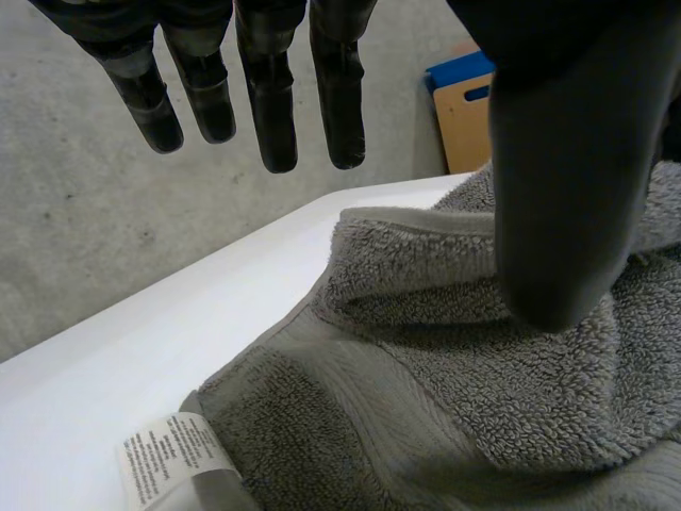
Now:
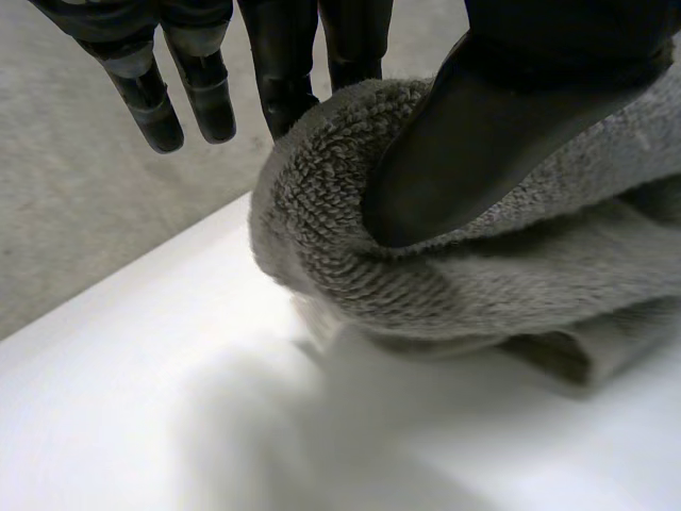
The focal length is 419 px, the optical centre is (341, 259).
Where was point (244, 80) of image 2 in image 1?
[135, 168]
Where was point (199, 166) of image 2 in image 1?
[66, 265]
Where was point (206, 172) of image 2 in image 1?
[76, 272]
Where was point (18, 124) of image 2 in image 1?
out of view
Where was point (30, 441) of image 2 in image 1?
out of view
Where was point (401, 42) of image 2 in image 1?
[318, 140]
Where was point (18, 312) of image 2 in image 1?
out of view
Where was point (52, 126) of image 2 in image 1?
out of view
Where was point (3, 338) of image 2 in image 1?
out of view
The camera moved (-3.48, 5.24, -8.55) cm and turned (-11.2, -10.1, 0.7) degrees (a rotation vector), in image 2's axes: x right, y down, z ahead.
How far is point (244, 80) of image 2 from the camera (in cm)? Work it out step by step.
Match in image 1: (135, 168)
Lens distortion: small
Without the rotation = (135, 168) rotated by (11.2, 10.1, -0.7) degrees = (209, 89)
Parallax in x = 209 - 244 = -35 px
Pixels from centre = 209 - 341 = -132 px
Depth = (focal length * move right - pixels from centre * move ahead) / parallax = (419 * (-3.48) - (-132) * (-8.55)) / (-35) = (-1458.12 - 1128.6) / (-35) = -2586.72 / (-35) = 73.9 cm
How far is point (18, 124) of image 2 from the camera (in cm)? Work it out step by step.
Match in image 1: out of view, so can't triangulate
Depth by eye ≈ 55.9 cm
